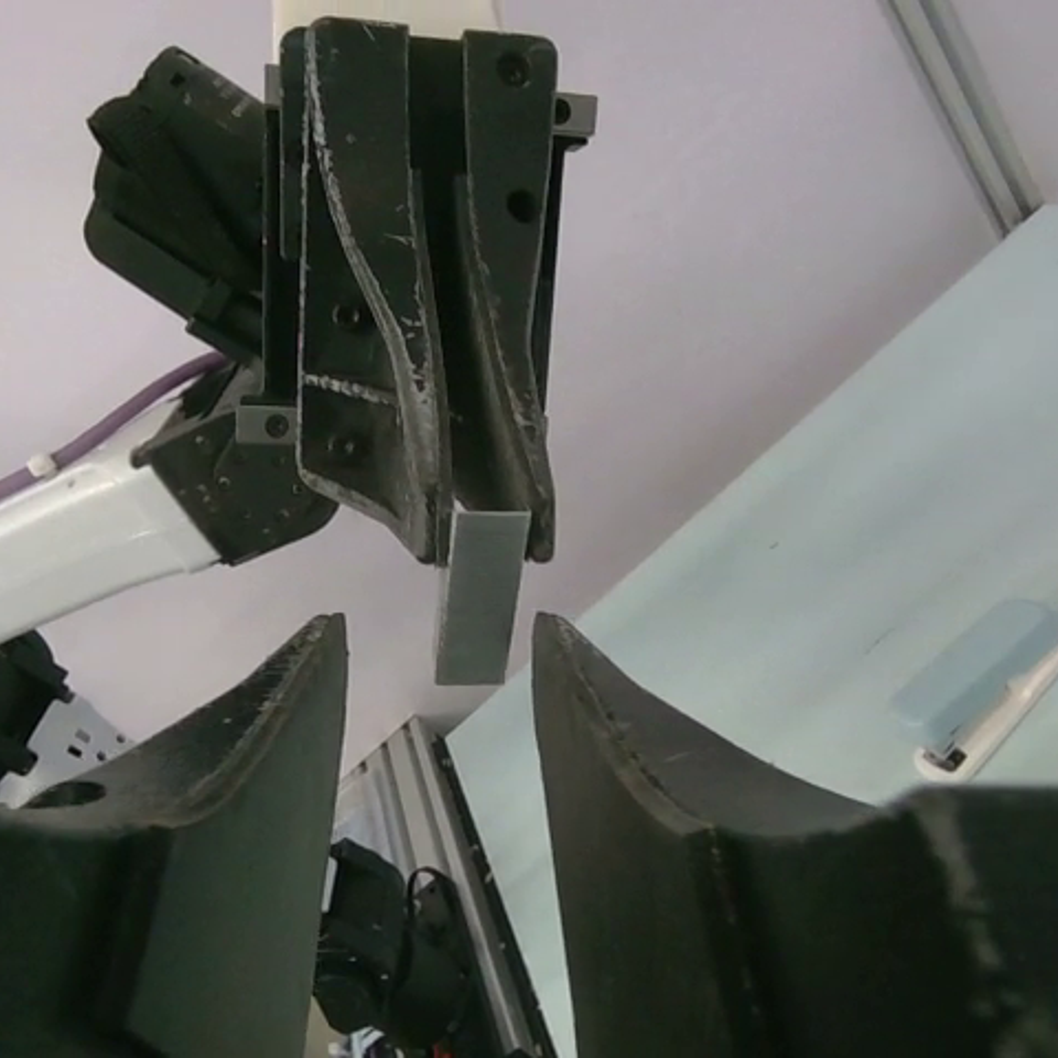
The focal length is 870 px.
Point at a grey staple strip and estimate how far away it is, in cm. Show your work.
Location: (479, 607)
Edge pixels: (441, 592), (517, 603)
Apparent span = √((517 − 441)² + (603 − 592)²) = 77 px
Real span ≈ 1.4 cm
Depth = focal length × real span ÷ apparent span = 870 × 1.4 ÷ 77 = 15.8 cm
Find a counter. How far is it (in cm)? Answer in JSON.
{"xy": [832, 519], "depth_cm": 64.8}
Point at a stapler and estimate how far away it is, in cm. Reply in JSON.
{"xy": [984, 691], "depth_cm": 43.8}
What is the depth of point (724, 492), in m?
0.762
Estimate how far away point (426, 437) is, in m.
0.156
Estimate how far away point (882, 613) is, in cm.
55.7
